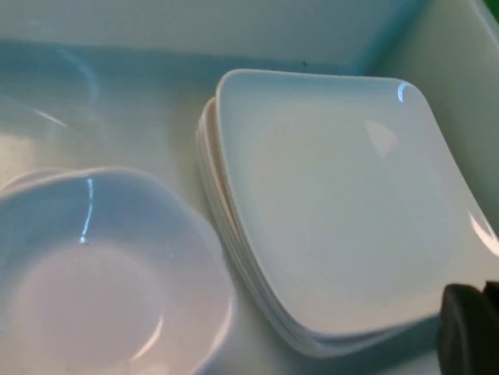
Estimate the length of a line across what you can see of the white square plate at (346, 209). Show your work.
Physical span ≈ 22.4 cm
Edge pixels: (273, 71), (406, 327)
Apparent span = √((406 − 273)² + (327 − 71)²) = 288 px
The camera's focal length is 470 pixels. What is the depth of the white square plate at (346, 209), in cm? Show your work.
Depth = focal length × physical span / apparent span = 470 × 22.4 / 288 = 36.6 cm
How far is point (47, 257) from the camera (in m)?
0.225
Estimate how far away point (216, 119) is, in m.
0.346
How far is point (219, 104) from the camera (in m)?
0.345
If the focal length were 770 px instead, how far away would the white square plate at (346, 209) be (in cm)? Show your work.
Depth = focal length × physical span / apparent span = 770 × 22.4 / 288 = 59.9 cm
